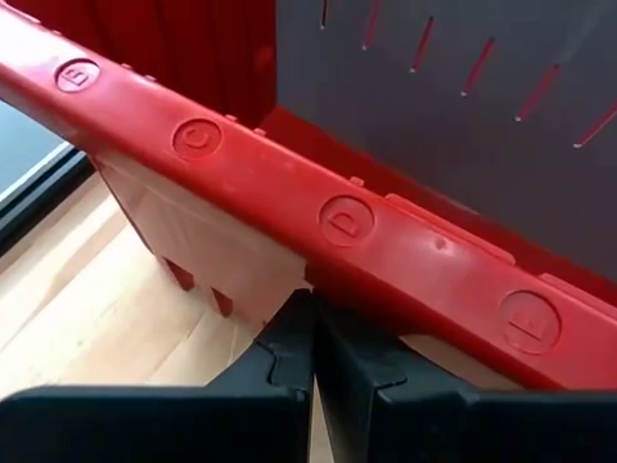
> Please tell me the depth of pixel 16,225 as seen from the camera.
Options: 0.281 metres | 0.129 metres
0.281 metres
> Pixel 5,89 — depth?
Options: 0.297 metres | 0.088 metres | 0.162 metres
0.088 metres
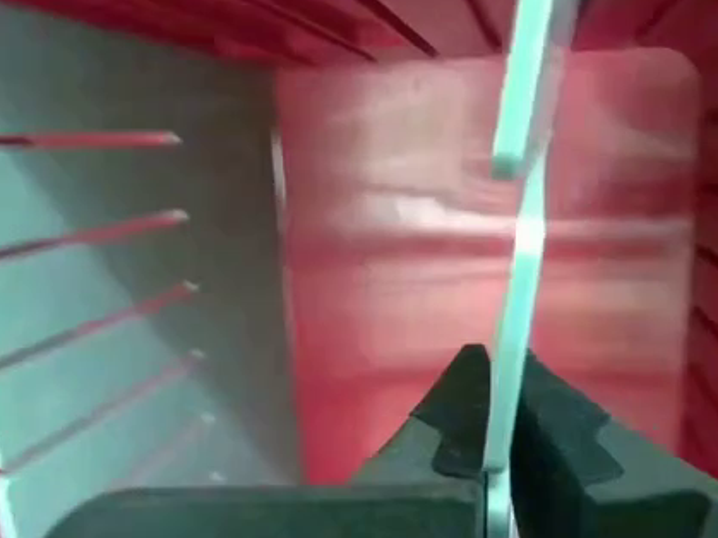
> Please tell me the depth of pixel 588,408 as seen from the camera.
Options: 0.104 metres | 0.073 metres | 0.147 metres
0.073 metres
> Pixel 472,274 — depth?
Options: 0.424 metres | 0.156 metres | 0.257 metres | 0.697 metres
0.257 metres
